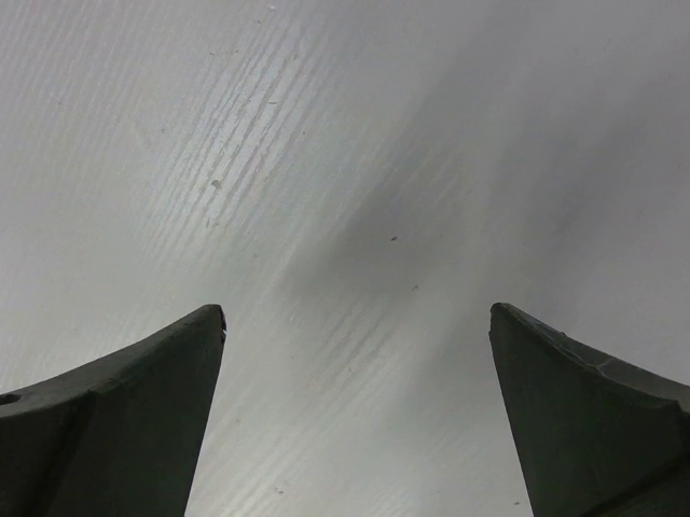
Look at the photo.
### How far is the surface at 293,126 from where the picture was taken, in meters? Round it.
0.17 m

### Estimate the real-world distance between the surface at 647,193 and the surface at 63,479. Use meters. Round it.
0.18 m

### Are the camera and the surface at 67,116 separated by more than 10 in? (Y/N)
N

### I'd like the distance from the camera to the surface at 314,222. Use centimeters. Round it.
17 cm

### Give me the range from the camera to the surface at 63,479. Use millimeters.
71 mm

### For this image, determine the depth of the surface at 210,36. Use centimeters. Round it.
16 cm

